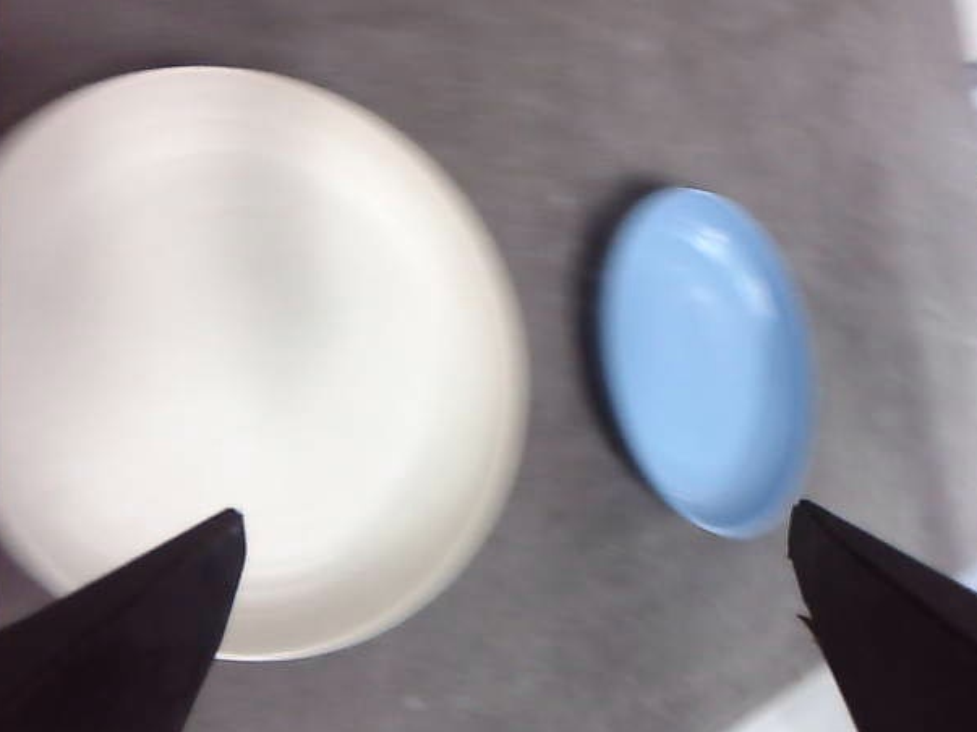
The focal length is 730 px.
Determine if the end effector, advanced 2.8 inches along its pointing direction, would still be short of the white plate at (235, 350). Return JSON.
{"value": true}
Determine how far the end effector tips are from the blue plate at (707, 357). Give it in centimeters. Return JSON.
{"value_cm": 35.1}
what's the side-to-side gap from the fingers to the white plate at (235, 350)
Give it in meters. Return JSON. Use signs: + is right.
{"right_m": -0.106}
